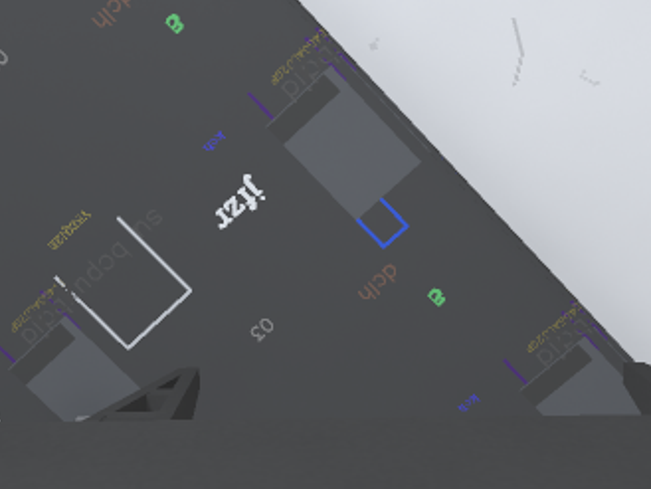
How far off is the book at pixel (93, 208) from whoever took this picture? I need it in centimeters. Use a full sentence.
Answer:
The distance from the camera to the book at pixel (93, 208) is 18.1 cm.
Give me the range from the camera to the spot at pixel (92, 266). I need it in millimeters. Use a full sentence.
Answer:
The spot at pixel (92, 266) sits 185 mm from the camera.
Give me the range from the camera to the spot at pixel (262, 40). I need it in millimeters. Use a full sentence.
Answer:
The distance between the lens and the spot at pixel (262, 40) is 171 mm.
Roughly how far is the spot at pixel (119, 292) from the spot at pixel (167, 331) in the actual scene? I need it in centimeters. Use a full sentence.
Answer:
Between the spot at pixel (119, 292) and the spot at pixel (167, 331), the distance is 1.3 cm.
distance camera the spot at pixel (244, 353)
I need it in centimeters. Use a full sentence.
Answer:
Looking through the camera, the spot at pixel (244, 353) is about 18.9 cm away.
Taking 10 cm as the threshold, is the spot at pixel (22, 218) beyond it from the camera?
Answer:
Yes
